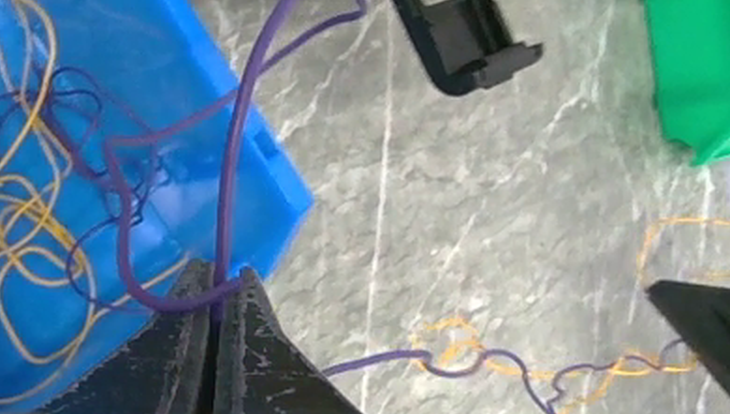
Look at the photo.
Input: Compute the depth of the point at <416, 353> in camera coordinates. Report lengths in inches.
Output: I'd say 20.3 inches.
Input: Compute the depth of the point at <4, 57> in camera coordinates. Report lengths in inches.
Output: I'd say 13.5 inches.
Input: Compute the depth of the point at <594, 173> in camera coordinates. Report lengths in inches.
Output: I'd say 25.6 inches.
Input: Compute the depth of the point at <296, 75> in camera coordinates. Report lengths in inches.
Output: I'd say 18.2 inches.
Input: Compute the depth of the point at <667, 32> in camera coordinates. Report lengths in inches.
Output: I'd say 27.4 inches.
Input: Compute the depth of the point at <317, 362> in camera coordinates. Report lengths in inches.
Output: I'd say 18.2 inches.
